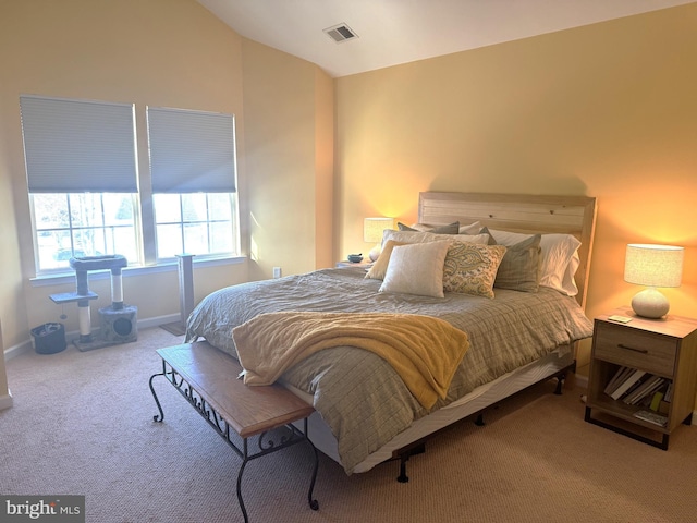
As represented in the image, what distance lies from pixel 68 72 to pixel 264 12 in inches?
67.5

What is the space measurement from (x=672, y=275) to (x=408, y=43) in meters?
2.56

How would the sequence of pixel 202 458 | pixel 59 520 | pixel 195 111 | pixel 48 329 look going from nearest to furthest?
1. pixel 59 520
2. pixel 202 458
3. pixel 48 329
4. pixel 195 111

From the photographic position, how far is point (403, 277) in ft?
10.1

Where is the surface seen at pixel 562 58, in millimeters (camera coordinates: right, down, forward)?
(1446, -1373, 3273)

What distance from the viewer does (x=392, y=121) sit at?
441cm

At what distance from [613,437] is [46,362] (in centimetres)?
403

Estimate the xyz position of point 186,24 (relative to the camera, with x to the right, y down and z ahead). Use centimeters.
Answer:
(-154, -225, 460)

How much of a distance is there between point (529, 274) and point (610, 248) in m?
0.59

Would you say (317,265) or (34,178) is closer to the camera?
(34,178)

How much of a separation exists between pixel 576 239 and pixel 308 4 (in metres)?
2.70

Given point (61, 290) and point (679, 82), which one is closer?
point (679, 82)

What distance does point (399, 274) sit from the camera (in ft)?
10.2

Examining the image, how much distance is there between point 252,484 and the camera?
230 centimetres

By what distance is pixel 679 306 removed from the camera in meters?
2.94

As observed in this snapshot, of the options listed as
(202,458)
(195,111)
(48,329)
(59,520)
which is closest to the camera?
(59,520)

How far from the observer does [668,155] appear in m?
2.91

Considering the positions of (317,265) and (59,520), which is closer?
(59,520)

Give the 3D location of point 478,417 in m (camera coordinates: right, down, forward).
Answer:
(0.77, 0.93, 2.88)

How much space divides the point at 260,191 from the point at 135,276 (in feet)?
5.03

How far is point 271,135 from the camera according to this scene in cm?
503

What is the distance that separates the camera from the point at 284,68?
478cm

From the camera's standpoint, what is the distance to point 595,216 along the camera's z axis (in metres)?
3.22
